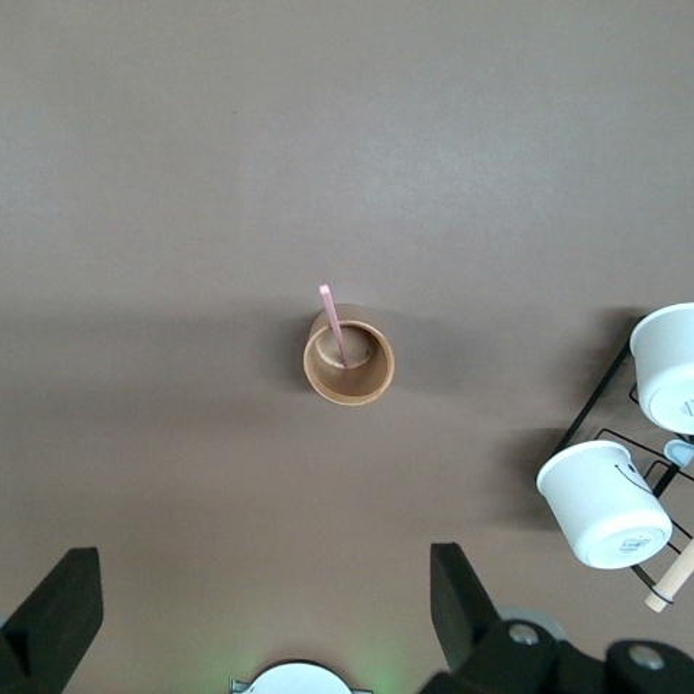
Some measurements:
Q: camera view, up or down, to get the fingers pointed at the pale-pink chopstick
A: up
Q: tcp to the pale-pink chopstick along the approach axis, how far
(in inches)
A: 14.7 in
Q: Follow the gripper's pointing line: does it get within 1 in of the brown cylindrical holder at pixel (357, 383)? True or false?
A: false
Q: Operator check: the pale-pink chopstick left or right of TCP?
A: right
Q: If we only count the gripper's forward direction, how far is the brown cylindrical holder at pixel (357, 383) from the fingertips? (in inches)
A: 15.5 in
